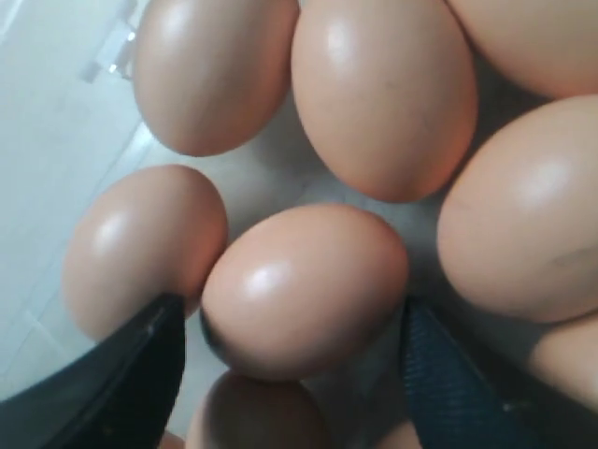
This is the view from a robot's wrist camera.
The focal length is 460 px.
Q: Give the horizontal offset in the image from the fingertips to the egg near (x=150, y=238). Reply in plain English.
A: To line the gripper up with the egg near (x=150, y=238), it needs to move 3.6 centimetres to the left.
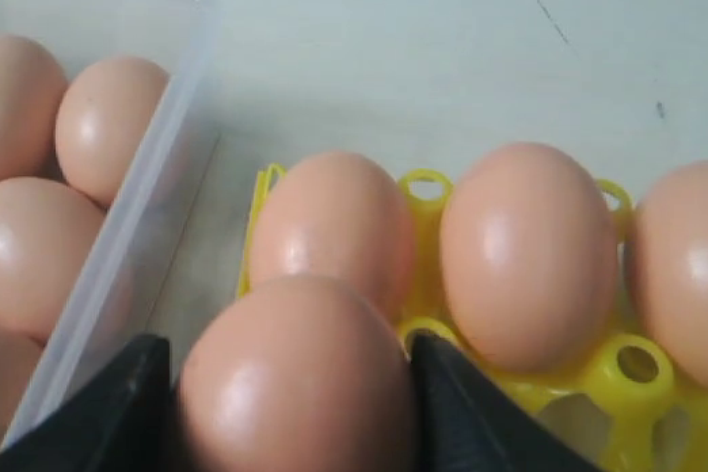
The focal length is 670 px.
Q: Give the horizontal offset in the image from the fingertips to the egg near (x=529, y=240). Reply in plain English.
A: To line the gripper up with the egg near (x=529, y=240), it needs to move 5.2 centimetres to the right.
